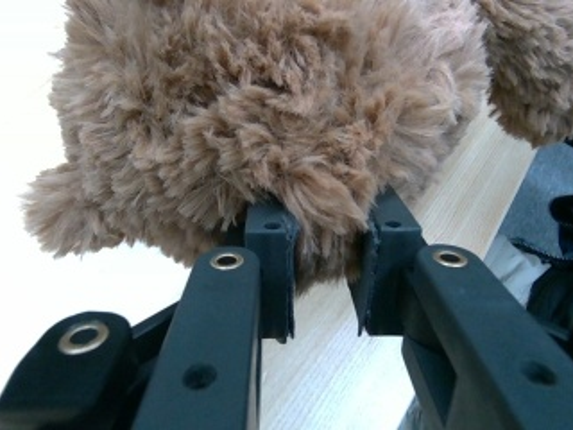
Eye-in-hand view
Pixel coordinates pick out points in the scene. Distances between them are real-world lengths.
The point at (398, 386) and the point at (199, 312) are 0.19 m apart.
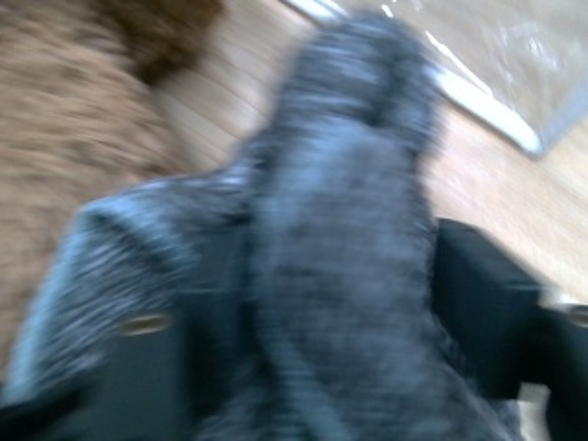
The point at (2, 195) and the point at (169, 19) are 0.10 m apart.
